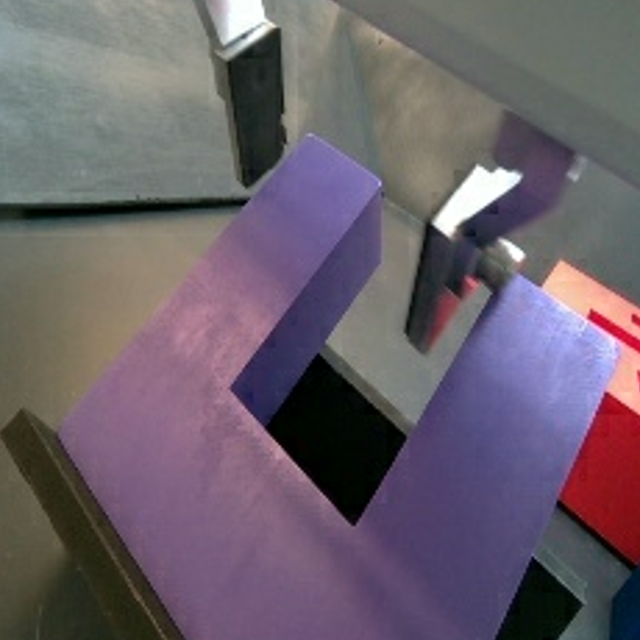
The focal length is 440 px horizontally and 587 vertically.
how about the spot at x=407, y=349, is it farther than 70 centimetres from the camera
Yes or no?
no
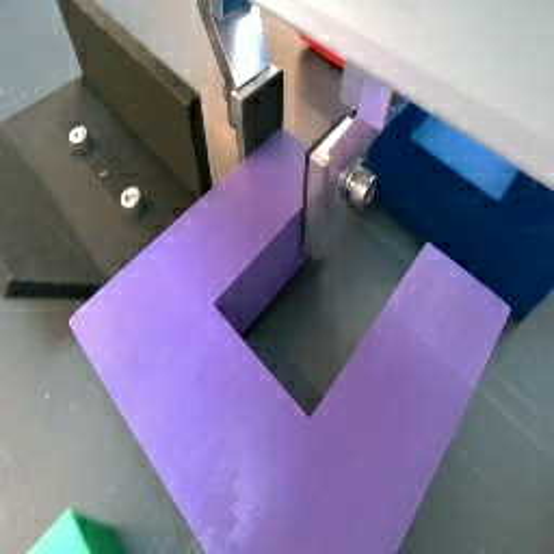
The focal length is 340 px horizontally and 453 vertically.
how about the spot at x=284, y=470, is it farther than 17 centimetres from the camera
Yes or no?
no
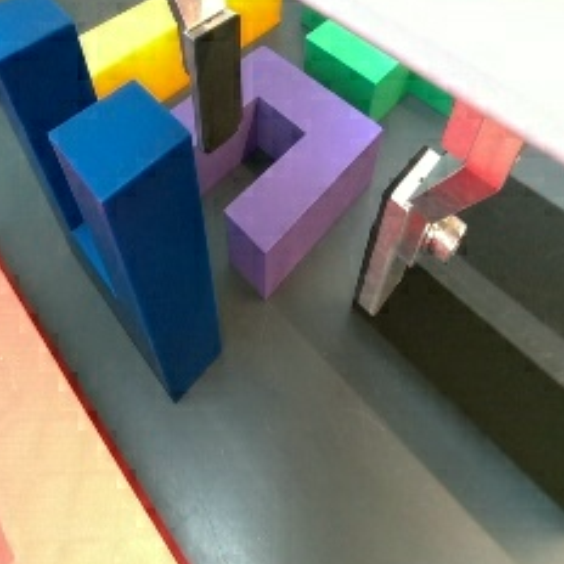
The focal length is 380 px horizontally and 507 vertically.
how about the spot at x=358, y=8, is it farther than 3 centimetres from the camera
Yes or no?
yes
